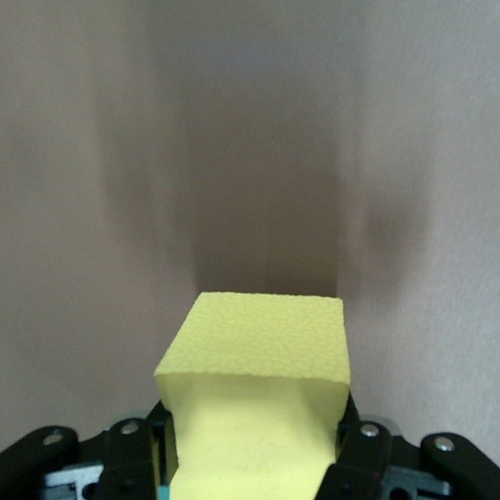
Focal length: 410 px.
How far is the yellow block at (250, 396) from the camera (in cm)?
12.3
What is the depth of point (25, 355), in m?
0.236
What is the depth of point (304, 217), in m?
0.175
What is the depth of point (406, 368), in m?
0.180
